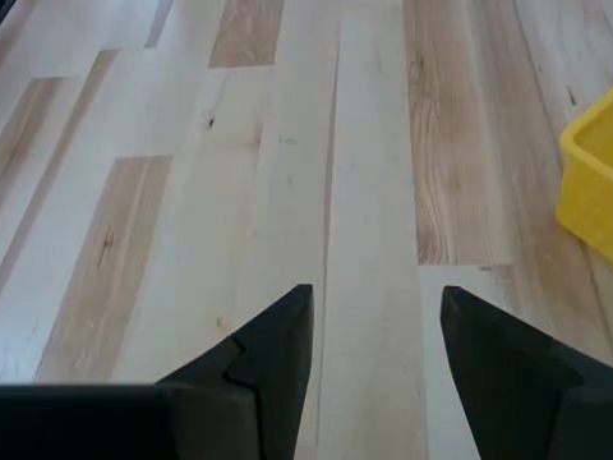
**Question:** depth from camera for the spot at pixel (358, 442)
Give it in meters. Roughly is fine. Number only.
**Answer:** 0.16

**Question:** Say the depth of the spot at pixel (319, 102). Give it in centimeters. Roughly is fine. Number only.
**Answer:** 26

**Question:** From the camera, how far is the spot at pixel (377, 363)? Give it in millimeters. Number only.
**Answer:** 176

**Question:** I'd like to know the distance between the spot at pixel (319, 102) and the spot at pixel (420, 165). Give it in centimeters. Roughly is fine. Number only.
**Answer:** 8

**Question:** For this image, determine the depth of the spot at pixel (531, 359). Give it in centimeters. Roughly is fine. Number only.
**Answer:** 6

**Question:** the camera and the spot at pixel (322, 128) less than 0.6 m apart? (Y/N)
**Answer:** Y

